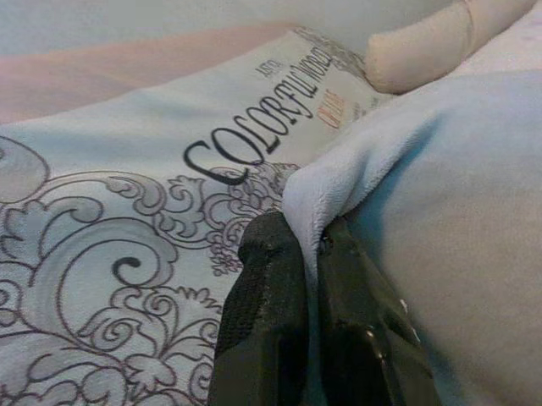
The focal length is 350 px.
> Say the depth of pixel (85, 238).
About 0.191 meters from the camera.
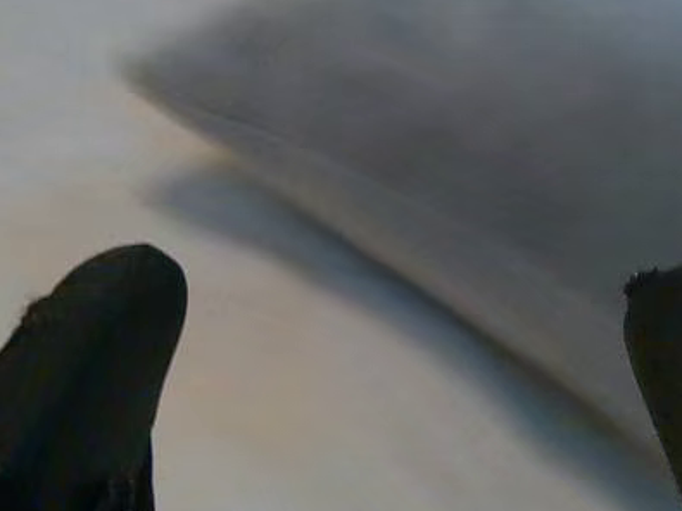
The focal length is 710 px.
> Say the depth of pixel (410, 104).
About 0.237 meters from the camera.
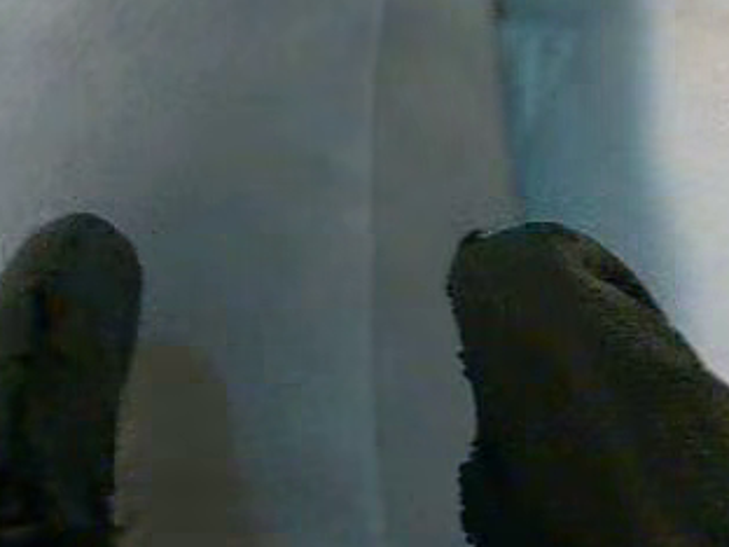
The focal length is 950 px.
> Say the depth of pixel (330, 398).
About 0.131 meters from the camera.
